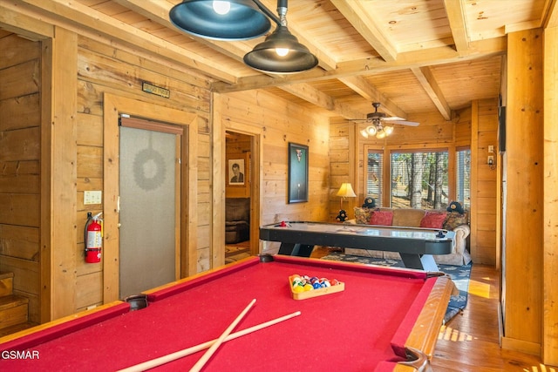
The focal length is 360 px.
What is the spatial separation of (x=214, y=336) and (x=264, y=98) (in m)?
4.49

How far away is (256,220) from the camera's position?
17.5 feet

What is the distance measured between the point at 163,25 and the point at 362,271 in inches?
94.2

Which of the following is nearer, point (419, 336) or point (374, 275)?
point (419, 336)

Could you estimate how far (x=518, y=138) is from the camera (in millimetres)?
2721

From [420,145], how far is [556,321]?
491cm

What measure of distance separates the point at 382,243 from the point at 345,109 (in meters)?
3.15

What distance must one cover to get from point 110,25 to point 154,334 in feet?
7.94

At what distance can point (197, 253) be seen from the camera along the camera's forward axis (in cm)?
411

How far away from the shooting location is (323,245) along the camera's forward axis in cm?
390

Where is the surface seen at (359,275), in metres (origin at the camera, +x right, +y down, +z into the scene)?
(0.51, 0.57, 2.29)

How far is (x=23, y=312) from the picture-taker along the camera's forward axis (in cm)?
279

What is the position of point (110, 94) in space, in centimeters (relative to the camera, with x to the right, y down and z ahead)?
(-145, -78, 311)

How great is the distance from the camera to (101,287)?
10.0 ft

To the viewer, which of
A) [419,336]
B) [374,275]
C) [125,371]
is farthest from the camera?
[374,275]

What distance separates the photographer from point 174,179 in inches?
152

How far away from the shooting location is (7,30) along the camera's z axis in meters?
2.72

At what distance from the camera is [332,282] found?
1969mm

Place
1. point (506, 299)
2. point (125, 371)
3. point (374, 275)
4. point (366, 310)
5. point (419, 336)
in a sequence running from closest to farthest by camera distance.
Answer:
point (125, 371) → point (419, 336) → point (366, 310) → point (374, 275) → point (506, 299)

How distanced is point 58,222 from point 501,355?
11.3ft

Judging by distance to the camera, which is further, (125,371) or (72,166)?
(72,166)

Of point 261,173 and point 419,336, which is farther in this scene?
point 261,173

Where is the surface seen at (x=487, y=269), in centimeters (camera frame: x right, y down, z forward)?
(312, 125, 542)
